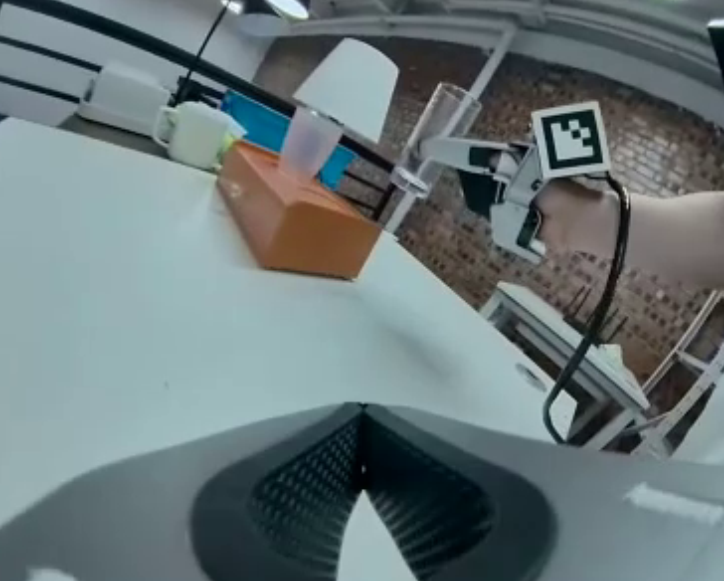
Q: i need the depth for the orange block located at [303, 229]
Give it in cm. Round it.
A: Seen from the camera, the orange block located at [303, 229] lies at a depth of 31 cm.
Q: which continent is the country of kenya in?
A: kenya is in africa.
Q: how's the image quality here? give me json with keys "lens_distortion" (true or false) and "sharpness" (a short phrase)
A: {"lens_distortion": true, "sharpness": "a bit soft"}
Q: Based on this photo, what's the distance between point [289, 452] and point [267, 184], in cm? Round it.
A: The estimated distance from point [267, 184] to point [289, 452] is 31 cm.
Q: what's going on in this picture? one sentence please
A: a wide-angle view past a dark gripper shows a white table with an orange-brown box, a white-shaded lamp and a pale pitcher, while a hand-held device with a black and white marker grips a clear cylinder on the right.
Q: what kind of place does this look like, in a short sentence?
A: it looks like an indoor room with a brick surface and some white furniture in the background.
Q: What is the direct line distance between point [599, 116] and the orange block located at [303, 229], in cm? Round it.
A: Measured point to point, point [599, 116] and the orange block located at [303, 229] are 31 cm apart.
